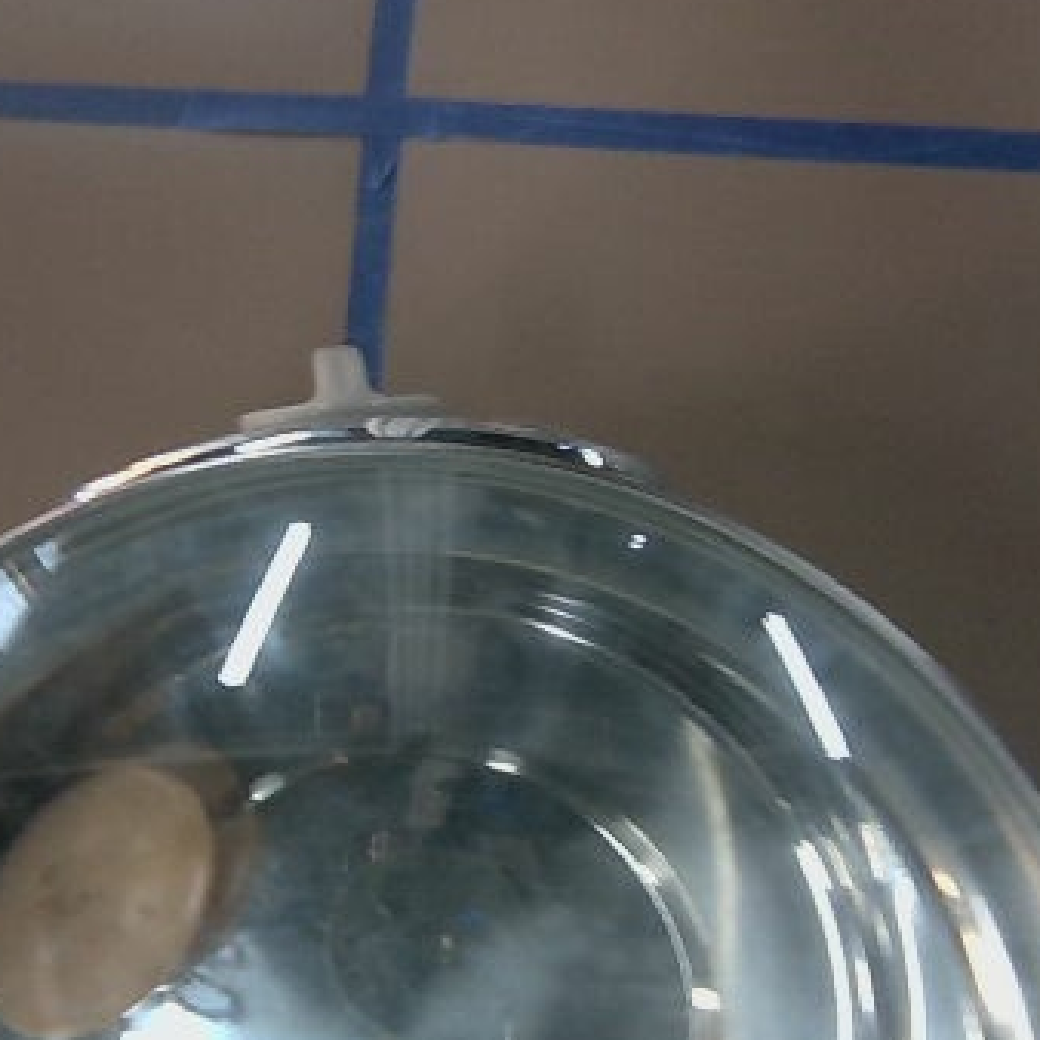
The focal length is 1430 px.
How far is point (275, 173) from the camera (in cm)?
36.0
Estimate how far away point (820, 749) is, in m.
0.240
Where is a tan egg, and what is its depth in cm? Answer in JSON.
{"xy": [93, 912], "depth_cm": 27.5}
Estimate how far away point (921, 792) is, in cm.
23.1
